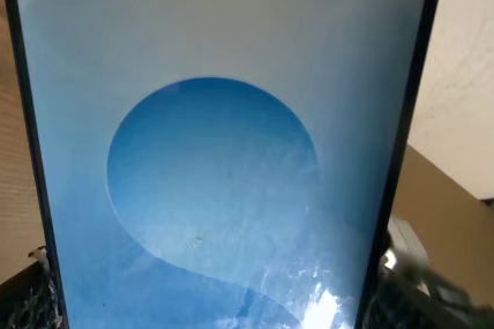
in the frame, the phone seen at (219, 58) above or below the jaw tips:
above
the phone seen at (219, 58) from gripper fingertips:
2.2 in
